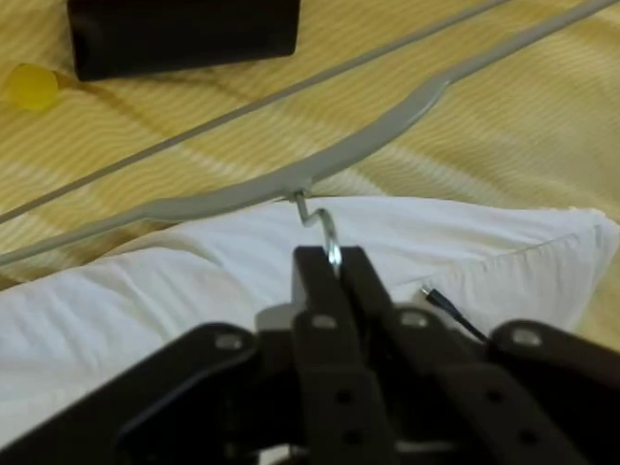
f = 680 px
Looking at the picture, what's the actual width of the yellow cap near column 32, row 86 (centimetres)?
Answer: Roughly 3.4 centimetres
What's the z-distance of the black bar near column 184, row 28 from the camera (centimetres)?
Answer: Roughly 45.5 centimetres
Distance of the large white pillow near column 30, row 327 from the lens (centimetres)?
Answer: Roughly 45.4 centimetres
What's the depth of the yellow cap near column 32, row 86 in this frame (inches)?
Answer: Roughly 18.1 inches
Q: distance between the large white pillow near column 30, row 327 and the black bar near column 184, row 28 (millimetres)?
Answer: Roughly 223 millimetres
